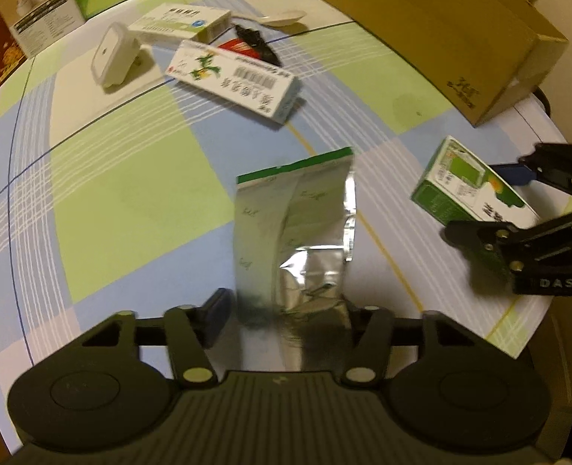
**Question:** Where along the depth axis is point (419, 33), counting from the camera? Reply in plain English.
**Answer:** From the viewpoint of this photo, point (419, 33) is 208 mm away.

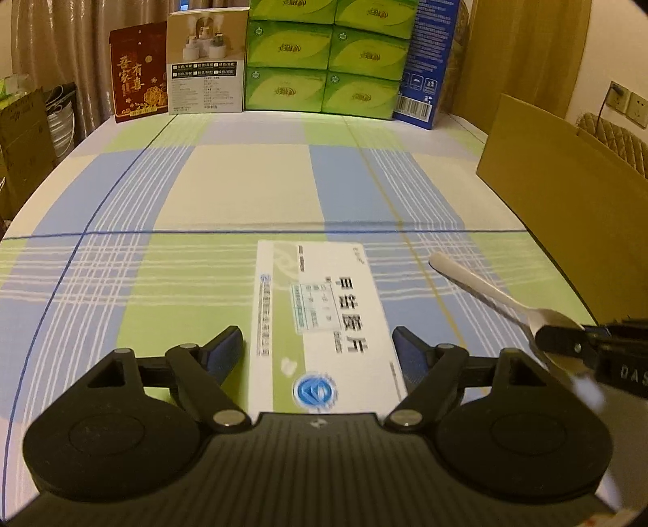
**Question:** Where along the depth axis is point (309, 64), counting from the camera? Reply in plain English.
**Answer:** From the viewpoint of this photo, point (309, 64) is 415 mm away.

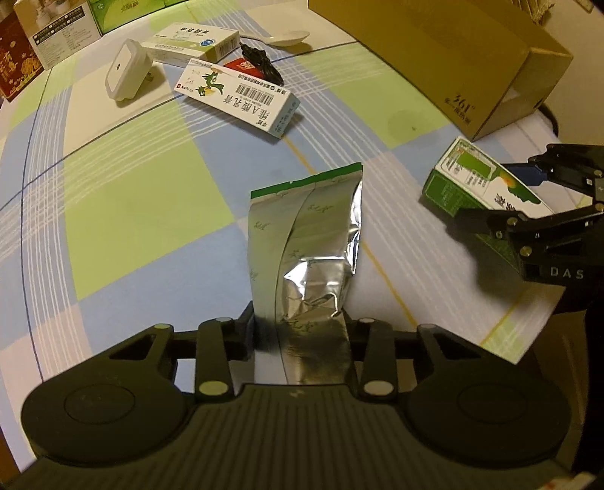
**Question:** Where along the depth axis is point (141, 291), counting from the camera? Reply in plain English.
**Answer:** From the viewpoint of this photo, point (141, 291) is 178 mm away.

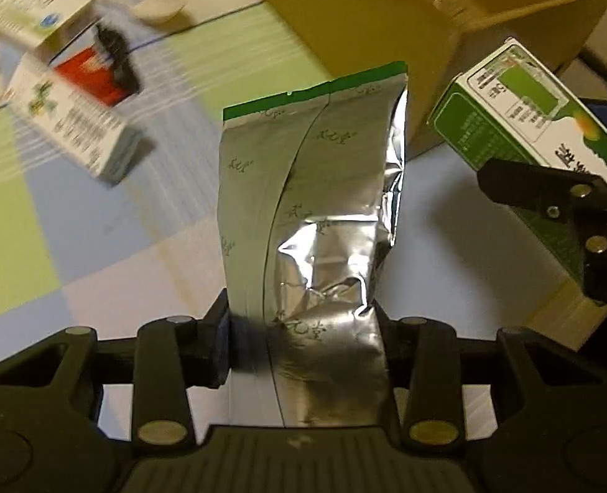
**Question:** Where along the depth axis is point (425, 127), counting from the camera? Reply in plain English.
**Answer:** From the viewpoint of this photo, point (425, 127) is 290 mm away.

